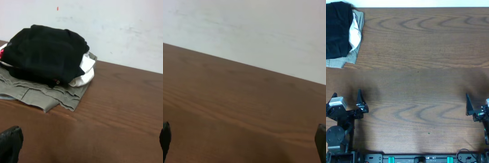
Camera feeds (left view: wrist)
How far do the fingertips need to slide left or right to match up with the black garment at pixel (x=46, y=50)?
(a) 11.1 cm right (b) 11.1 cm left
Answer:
(b)
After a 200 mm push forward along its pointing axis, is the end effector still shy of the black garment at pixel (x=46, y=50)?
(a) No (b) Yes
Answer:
(b)
